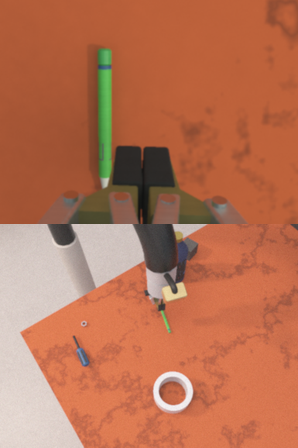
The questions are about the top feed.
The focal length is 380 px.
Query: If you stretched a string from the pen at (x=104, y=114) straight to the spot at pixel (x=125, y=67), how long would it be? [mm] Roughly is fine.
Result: Around 31 mm.
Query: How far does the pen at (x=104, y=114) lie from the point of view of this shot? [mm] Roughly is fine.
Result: Around 229 mm.
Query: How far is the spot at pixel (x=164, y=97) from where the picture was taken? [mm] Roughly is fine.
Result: Around 239 mm.
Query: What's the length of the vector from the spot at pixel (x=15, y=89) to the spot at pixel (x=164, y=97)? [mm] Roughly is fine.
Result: Around 93 mm.
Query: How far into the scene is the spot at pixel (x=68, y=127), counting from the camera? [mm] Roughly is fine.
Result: Around 237 mm.
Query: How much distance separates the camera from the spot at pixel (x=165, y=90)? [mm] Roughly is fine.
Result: Around 238 mm.
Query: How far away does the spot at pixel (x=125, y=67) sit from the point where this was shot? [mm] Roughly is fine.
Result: Around 233 mm.
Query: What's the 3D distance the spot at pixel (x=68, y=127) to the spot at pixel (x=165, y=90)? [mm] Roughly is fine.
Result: Around 66 mm.
